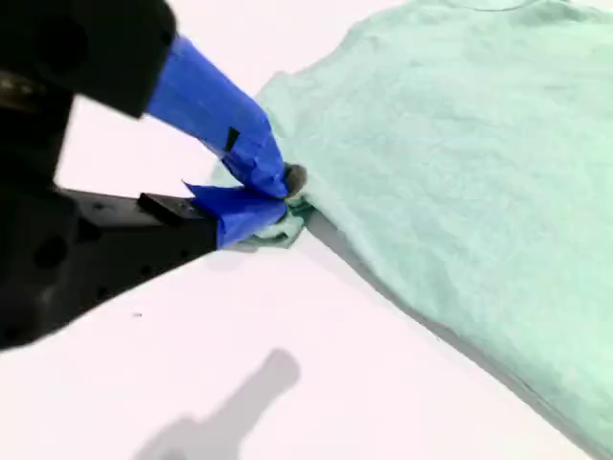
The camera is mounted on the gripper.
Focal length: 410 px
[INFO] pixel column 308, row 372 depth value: 17.4 cm
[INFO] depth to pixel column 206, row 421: 17.4 cm
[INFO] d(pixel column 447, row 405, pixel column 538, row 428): 2.8 cm
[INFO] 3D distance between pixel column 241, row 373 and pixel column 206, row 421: 2.3 cm
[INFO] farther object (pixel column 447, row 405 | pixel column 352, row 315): Pixel column 352, row 315
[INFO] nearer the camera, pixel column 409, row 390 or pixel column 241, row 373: Pixel column 409, row 390
